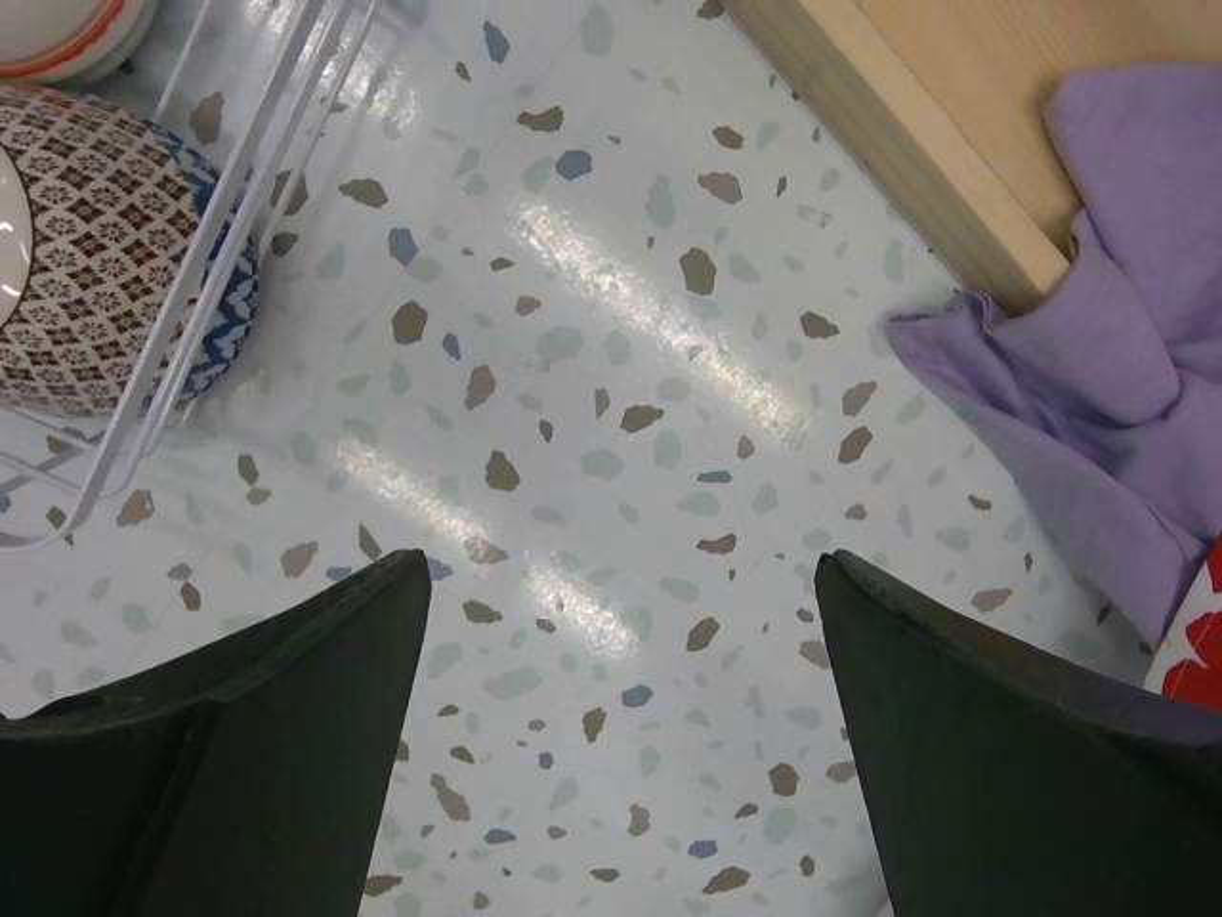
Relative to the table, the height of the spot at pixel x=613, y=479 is 0 cm.
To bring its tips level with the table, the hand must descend 20 cm.
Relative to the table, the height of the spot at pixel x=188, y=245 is 6 cm.
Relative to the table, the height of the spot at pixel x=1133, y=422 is 5 cm.
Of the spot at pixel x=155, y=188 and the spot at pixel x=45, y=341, the spot at pixel x=155, y=188 is lower.
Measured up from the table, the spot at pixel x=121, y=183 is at 7 cm.
